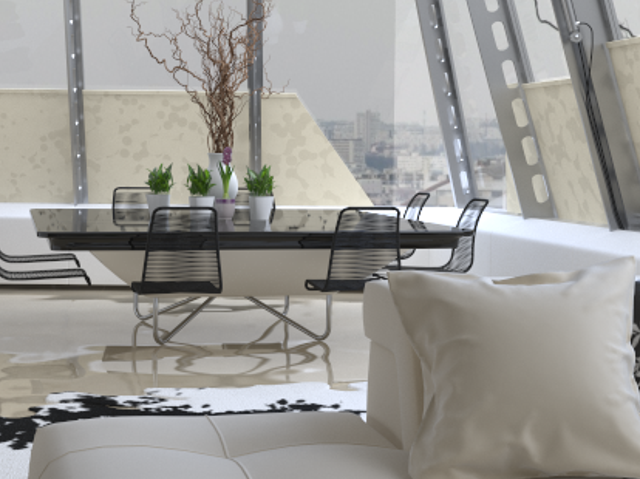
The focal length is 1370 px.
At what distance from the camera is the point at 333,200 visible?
40.1 feet

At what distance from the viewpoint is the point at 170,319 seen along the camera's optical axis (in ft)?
32.5

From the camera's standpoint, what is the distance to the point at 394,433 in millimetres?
3643

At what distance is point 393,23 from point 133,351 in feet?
15.1

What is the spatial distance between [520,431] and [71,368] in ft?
16.3

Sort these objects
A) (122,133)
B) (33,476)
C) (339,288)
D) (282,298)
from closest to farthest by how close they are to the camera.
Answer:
(33,476), (339,288), (282,298), (122,133)

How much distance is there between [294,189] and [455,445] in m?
9.21

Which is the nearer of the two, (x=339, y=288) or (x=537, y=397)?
(x=537, y=397)

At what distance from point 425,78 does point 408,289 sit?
344 inches

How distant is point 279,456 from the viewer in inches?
129

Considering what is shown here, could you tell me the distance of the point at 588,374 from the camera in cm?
305

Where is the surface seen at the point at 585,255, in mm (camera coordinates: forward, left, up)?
(8512, -1657, -101)

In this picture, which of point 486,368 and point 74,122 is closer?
point 486,368

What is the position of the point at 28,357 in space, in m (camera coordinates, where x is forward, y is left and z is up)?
(8.03, 1.68, -0.68)

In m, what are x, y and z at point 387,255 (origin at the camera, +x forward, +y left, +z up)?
(7.53, -0.37, -0.09)

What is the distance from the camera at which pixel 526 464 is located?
3037mm

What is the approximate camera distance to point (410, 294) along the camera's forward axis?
329 centimetres

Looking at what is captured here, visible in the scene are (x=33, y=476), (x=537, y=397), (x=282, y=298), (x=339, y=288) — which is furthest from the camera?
(x=282, y=298)

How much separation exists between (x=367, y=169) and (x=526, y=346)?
30.0ft

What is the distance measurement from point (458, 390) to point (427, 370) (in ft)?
0.57

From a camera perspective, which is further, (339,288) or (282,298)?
(282,298)

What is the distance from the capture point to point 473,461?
3020mm

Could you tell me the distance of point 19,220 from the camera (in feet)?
38.7
